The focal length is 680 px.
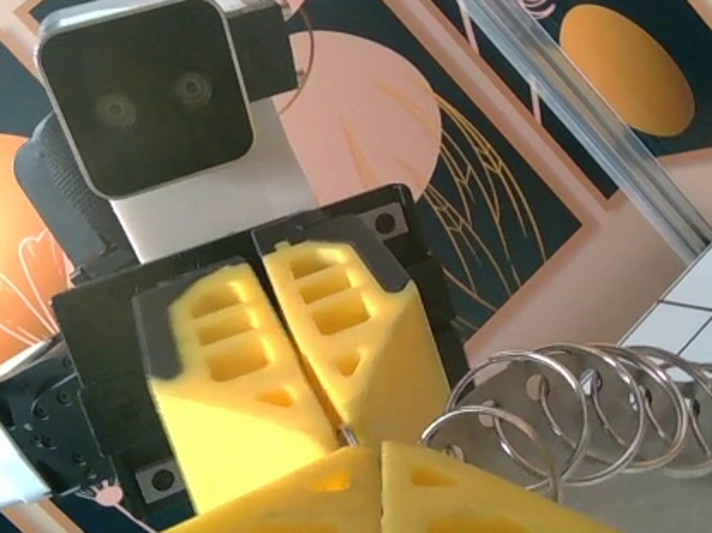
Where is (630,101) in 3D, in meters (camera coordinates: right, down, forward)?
(0.310, -0.186, 0.749)

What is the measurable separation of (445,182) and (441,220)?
0.148 ft

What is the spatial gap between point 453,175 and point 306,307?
2.267 feet

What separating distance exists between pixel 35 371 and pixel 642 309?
75.0cm

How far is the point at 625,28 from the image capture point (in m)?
0.655

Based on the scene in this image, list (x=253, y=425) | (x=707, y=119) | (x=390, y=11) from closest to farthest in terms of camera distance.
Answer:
1. (x=253, y=425)
2. (x=707, y=119)
3. (x=390, y=11)

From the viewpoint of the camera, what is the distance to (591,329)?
0.836m

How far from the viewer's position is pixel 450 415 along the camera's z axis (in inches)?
5.01

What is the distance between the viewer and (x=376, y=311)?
128 millimetres

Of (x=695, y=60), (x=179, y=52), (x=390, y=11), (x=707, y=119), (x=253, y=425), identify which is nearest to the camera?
(x=253, y=425)

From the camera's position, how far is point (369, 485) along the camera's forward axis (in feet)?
0.258

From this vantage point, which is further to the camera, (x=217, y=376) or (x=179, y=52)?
(x=179, y=52)

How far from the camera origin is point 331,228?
16.2 centimetres

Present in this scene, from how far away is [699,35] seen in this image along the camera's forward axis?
1.918 ft

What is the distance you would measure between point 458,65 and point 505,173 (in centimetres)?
14.1

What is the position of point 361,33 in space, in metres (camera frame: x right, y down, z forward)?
(0.006, -0.272, 0.777)

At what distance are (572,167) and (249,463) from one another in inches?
30.58

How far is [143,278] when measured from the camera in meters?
0.170

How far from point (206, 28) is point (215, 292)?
6.1 cm

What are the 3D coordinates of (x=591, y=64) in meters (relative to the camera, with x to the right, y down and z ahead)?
(0.267, -0.230, 0.752)

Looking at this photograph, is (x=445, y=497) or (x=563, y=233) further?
(x=563, y=233)

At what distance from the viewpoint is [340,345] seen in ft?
0.398

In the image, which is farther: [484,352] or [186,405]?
[484,352]
